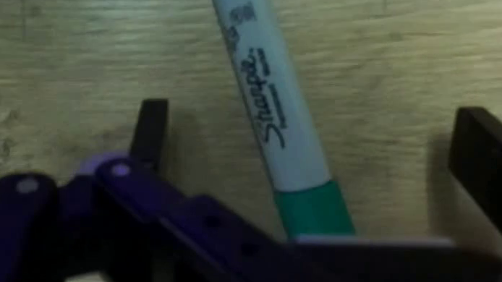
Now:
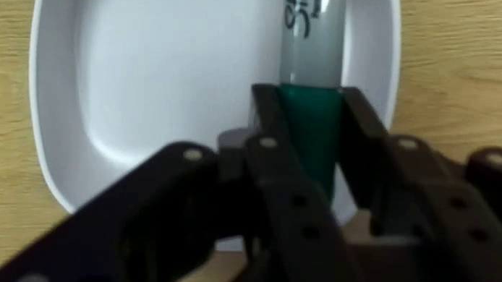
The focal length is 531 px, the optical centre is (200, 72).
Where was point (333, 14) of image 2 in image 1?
moved
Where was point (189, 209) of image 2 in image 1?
on the gripper
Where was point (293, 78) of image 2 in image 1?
moved
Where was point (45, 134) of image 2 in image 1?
out of view
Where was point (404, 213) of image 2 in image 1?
on the gripper
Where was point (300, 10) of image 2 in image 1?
moved
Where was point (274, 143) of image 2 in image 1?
on the gripper
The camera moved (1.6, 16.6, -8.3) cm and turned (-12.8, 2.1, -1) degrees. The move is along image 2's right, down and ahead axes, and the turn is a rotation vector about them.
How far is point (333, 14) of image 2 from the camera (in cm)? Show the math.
Match in image 1: it moved, so can't triangulate
Depth by eye ~ 16.1 cm
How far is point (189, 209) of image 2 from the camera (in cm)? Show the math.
Match in image 1: it moves with the camera, so can't triangulate
Depth by eye ~ 11.6 cm
